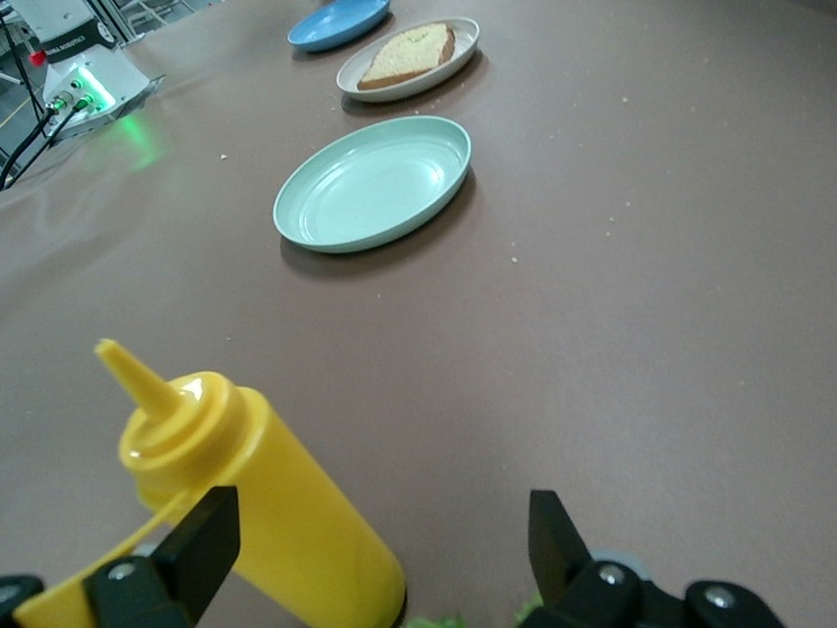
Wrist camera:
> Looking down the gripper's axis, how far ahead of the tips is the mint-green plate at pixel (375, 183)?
360 mm
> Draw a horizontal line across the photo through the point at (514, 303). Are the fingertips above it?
no
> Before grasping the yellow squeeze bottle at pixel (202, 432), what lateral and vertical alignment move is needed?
left: 57 mm / up: 25 mm
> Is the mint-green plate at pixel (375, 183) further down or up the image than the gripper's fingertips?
up
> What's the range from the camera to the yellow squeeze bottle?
154 mm
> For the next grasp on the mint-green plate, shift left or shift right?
left
